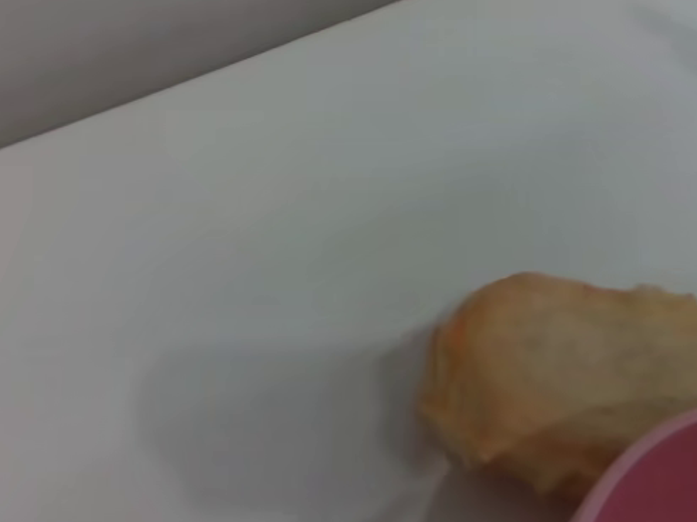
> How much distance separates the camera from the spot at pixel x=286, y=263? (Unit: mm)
Around 309 millimetres.
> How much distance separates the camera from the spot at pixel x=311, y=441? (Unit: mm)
Around 273 millimetres.
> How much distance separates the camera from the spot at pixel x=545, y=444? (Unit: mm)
Around 247 millimetres.
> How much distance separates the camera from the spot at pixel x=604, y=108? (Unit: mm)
Around 355 millimetres.
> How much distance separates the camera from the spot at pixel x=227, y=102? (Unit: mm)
Around 350 millimetres.
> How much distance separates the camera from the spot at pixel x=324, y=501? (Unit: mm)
Around 263 millimetres.
